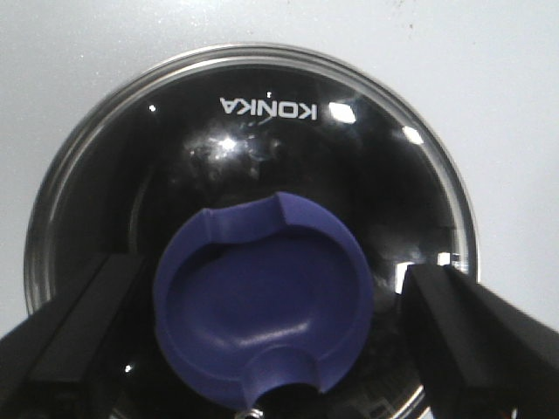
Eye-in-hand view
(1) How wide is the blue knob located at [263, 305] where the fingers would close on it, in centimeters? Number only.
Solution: 6.0
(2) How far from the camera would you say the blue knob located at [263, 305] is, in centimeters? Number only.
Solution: 12.0
